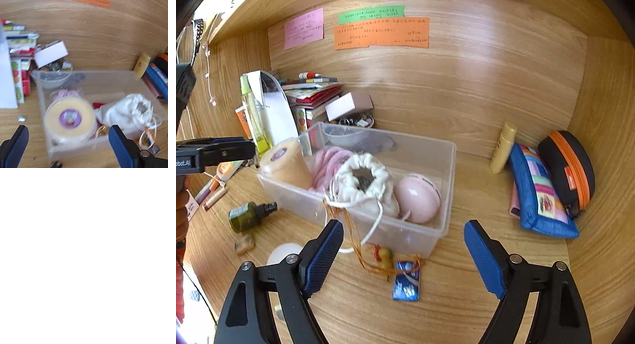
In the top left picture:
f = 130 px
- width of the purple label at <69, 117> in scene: 3 cm
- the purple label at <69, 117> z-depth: 17 cm
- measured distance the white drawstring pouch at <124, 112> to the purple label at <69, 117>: 10 cm
